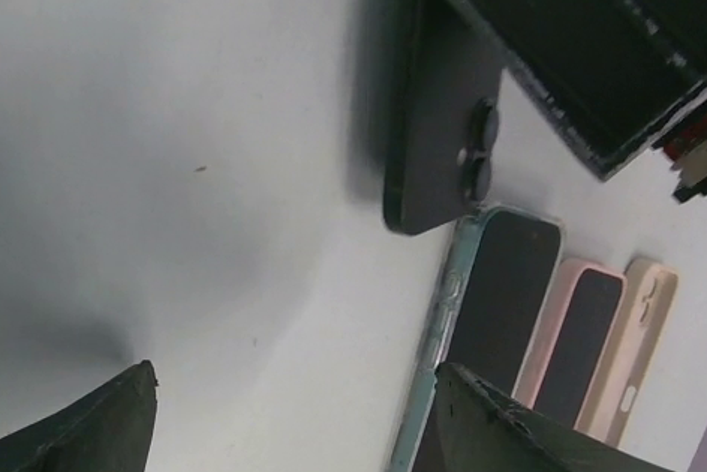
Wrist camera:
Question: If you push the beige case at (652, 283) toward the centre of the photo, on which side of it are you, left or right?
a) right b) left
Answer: a

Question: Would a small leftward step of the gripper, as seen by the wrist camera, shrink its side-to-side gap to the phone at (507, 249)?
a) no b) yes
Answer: a

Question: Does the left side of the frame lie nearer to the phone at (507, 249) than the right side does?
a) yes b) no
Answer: b

